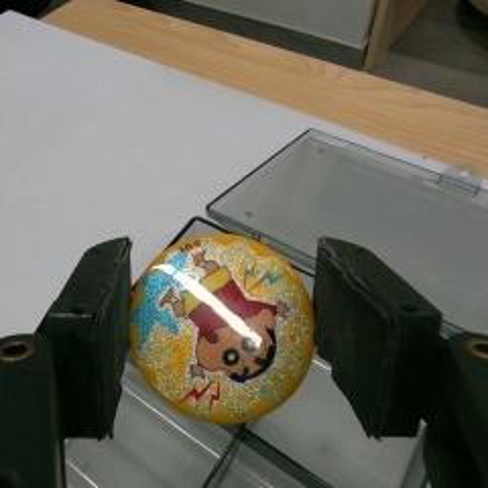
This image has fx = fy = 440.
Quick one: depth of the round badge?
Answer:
88 millimeters from the camera.
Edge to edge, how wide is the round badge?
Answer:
Close to 37 millimeters.
